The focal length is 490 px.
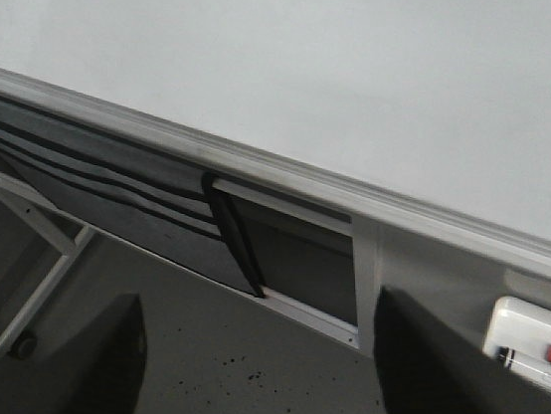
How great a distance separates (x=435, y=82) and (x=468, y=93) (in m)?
0.016

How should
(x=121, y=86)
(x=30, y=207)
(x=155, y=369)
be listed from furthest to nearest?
(x=155, y=369) → (x=30, y=207) → (x=121, y=86)

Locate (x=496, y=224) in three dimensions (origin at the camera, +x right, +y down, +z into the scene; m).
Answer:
(0.110, 0.009, 0.248)

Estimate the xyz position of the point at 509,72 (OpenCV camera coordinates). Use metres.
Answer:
(0.103, -0.059, 0.217)

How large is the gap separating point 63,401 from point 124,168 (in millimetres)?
442

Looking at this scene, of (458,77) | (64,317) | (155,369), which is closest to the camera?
(458,77)

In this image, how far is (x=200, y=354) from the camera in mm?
1096

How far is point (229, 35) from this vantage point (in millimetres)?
276

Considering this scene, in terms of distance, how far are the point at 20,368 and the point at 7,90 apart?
956 millimetres

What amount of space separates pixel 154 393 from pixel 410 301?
1073mm

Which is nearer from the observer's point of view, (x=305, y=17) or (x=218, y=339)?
(x=305, y=17)

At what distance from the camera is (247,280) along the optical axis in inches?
24.24

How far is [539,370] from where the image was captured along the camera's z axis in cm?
35.4

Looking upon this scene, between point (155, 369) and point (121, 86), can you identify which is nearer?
point (121, 86)

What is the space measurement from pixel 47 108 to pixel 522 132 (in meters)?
0.322

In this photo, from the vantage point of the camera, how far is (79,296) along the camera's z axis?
1204 mm

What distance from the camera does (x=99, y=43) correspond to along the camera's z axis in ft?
1.057

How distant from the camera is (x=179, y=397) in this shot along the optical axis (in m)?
1.053

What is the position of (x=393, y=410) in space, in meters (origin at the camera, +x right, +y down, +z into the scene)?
(0.025, 0.043, 0.106)

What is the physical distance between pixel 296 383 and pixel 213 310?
25.4cm

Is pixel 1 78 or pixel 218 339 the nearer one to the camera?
pixel 1 78

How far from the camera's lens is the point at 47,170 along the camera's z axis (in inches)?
23.94

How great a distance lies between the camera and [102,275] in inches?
48.15
